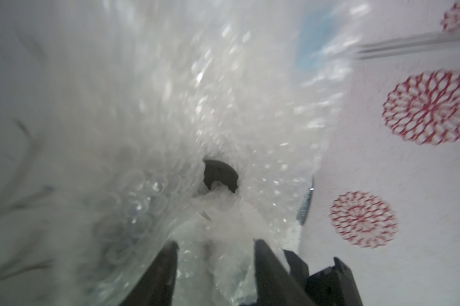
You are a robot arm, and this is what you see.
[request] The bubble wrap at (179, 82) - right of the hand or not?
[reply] No
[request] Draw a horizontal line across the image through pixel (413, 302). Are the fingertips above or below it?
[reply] Above
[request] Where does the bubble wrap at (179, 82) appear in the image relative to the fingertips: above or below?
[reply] Above
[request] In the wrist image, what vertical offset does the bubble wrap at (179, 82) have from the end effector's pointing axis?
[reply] Up 3.1 inches
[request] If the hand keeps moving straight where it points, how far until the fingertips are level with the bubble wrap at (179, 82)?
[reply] 1.3 inches
